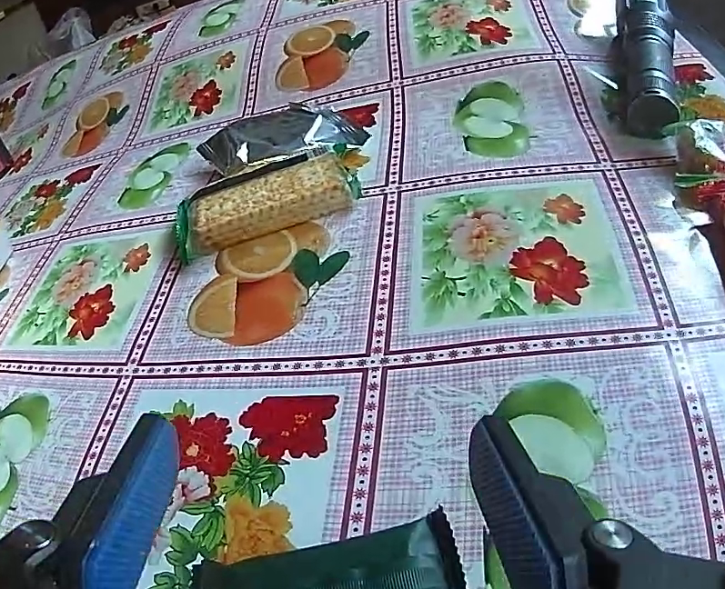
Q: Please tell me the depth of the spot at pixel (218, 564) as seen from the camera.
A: Around 17.1 centimeters.
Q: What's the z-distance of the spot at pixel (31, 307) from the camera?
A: Around 31.0 centimeters.
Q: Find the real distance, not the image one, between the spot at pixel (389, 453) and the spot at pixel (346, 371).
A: Around 4.4 centimeters.
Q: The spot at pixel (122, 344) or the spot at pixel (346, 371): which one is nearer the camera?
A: The spot at pixel (346, 371).
